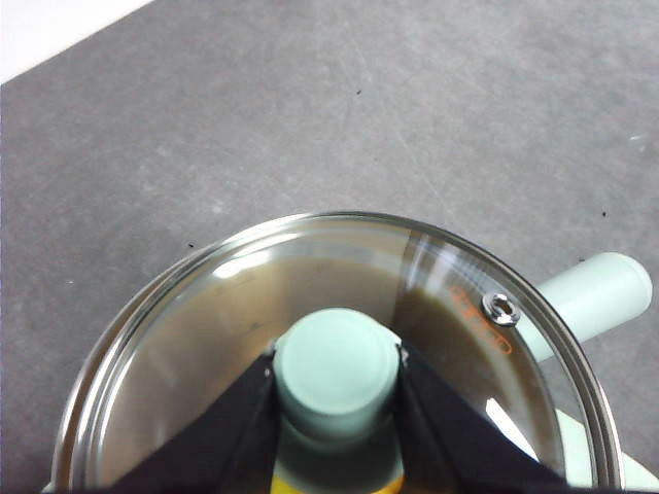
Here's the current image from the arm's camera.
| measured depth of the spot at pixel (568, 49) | 49.0 centimeters |
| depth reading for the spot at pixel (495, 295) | 16.6 centimeters |
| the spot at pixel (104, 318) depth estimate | 31.9 centimeters |
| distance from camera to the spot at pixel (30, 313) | 32.2 centimeters |
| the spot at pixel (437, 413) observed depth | 8.5 centimeters |
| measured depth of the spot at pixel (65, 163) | 39.9 centimeters |
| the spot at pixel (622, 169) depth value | 39.7 centimeters |
